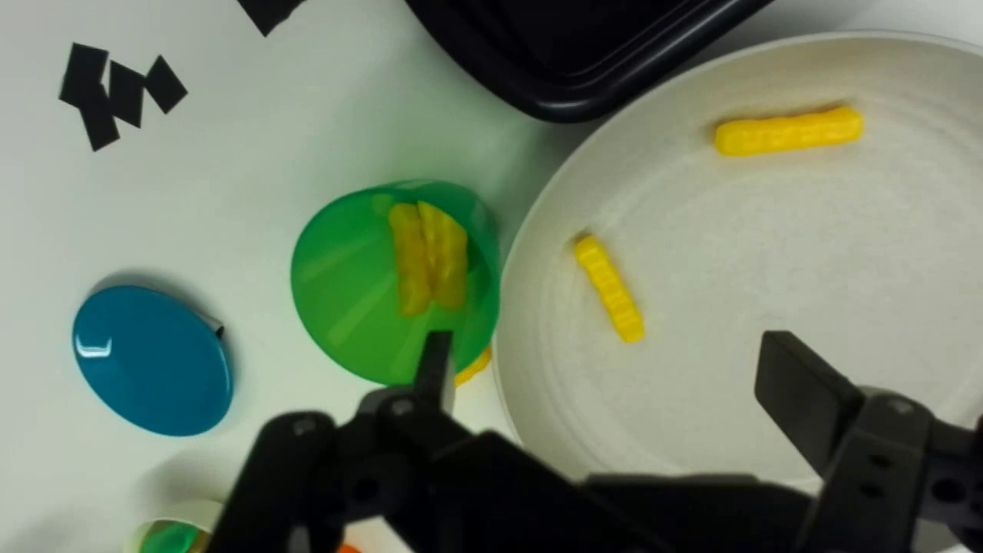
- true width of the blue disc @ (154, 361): 10.0 cm.
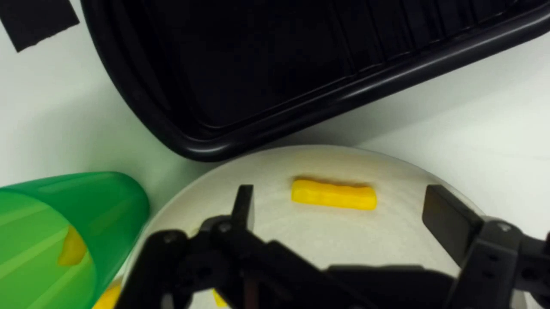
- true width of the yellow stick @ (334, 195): 1.4 cm.
